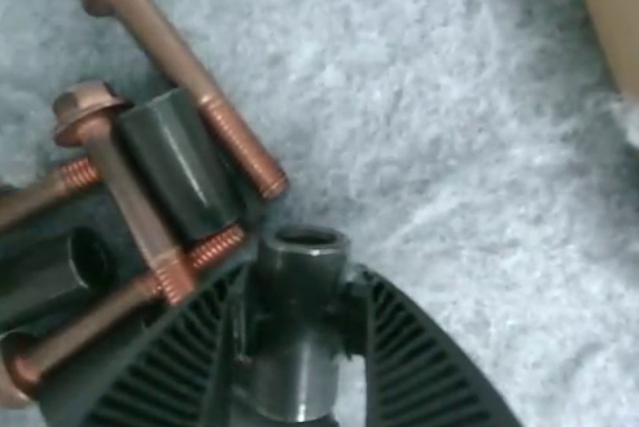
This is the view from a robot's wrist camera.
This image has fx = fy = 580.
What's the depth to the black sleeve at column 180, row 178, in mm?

134 mm

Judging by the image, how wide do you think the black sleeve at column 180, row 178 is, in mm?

16 mm

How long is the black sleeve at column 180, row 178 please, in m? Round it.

0.03 m

